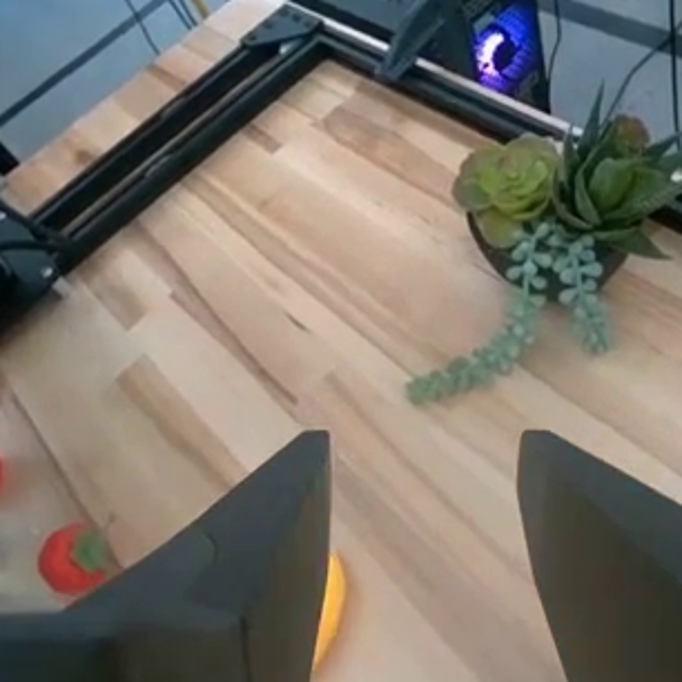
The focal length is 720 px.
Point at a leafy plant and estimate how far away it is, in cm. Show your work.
Pixel: (509, 170)
Edges: (476, 216), (550, 141)
Size in pixels = √((550 - 476)² + (216 - 141)²) = 105 px
Actual size ≈ 6.0 cm
Depth = focal length × actual size / size in pixels = 720 × 6.0 / 105 = 41.1 cm
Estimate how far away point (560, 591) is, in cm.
9.0
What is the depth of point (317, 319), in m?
0.498
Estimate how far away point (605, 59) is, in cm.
180.9
